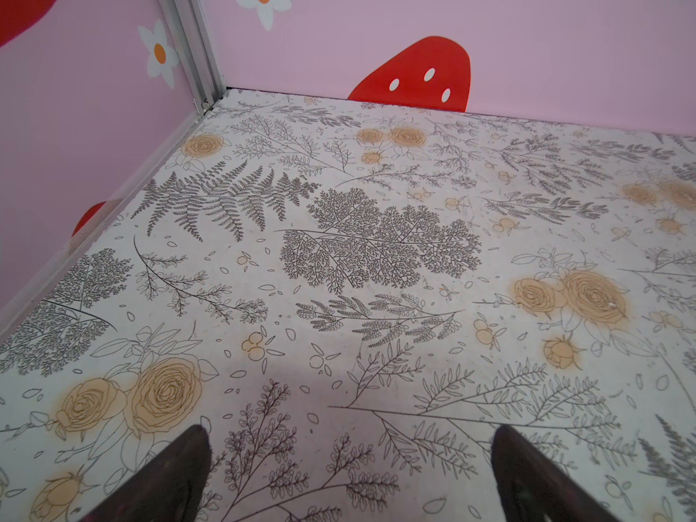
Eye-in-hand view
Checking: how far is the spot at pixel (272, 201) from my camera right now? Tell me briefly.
25.6 cm.
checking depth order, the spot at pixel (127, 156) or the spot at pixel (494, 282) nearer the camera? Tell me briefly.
It's the spot at pixel (494, 282).
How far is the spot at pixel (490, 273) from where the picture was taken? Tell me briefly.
20.5 cm from the camera.
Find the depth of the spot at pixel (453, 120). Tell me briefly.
Roughly 33.8 cm.
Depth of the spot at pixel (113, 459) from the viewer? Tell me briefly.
Around 14.5 cm.
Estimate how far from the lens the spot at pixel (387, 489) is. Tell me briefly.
13.4 cm from the camera.
